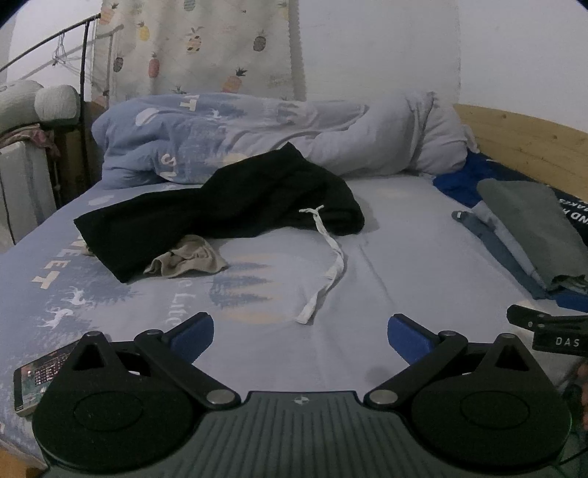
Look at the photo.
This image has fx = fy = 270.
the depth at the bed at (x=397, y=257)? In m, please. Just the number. 0.452
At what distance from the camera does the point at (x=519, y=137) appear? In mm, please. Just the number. 892
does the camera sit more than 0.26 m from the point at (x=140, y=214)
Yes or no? yes
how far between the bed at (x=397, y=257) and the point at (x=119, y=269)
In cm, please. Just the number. 44.8
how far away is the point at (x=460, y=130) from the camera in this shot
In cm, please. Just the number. 90.3
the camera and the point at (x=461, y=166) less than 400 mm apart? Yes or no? no
